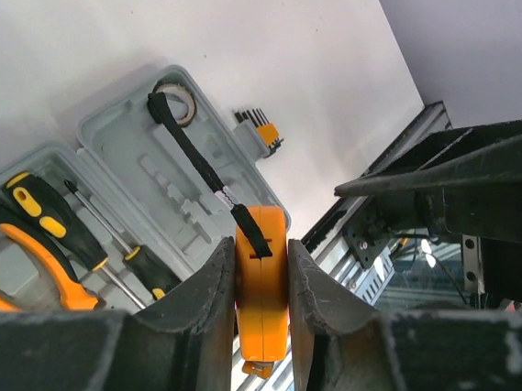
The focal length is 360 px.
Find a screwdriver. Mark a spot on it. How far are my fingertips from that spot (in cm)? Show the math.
Where the fingertips would meet: at (262, 247), depth ≈ 14.9 cm
Screwdriver: at (36, 197), depth ≈ 24.0 cm
Ahead = object depth - fingertip depth = 24.0 - 14.9 = 9.1 cm
Right of the fingertips ≈ -15.5 cm
Down from the fingertips ≈ -2.2 cm
Distance = √(ahead² + right² + down²) = √(9.1² + (-15.5)² + (-2.2)²) = 18.1 cm
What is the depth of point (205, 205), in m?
0.336
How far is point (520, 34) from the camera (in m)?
0.558
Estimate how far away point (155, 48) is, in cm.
33.8
